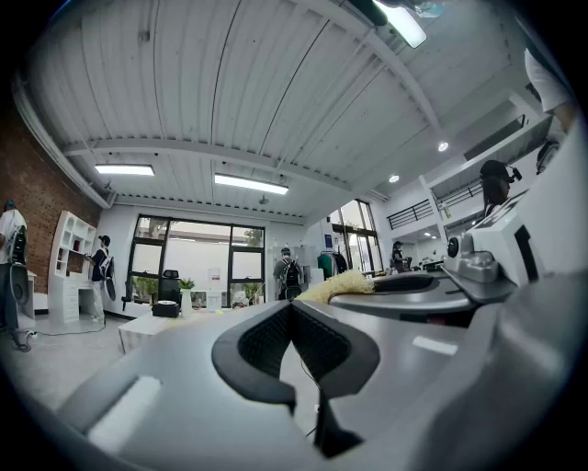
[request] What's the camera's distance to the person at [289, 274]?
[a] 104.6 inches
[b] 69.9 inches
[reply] a
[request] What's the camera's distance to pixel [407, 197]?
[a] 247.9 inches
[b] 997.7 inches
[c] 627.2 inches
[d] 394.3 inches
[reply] a
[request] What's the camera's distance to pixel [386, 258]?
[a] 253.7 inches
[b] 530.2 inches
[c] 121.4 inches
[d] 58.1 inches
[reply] a
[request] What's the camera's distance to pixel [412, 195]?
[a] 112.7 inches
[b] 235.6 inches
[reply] b
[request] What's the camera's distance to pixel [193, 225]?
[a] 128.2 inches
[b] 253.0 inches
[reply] a
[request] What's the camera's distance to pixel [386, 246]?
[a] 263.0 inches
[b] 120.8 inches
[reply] a
